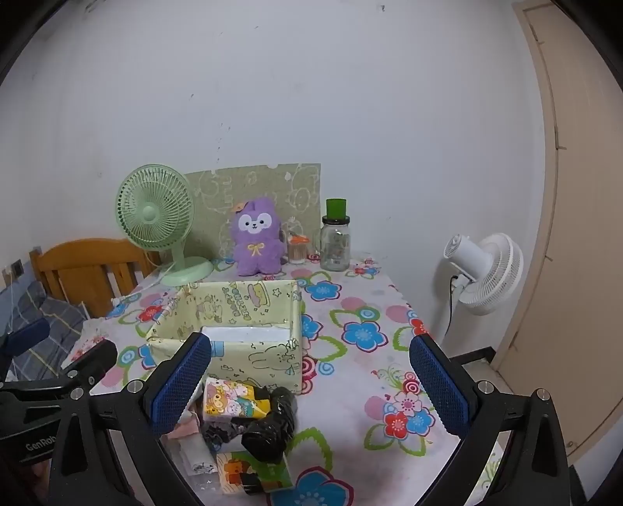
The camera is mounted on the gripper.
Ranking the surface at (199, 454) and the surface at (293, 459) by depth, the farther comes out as the surface at (293, 459).
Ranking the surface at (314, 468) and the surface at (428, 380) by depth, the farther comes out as the surface at (314, 468).
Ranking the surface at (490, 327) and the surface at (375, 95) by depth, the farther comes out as the surface at (490, 327).
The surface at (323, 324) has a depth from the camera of 44 centimetres.
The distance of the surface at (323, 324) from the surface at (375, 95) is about 67 centimetres.
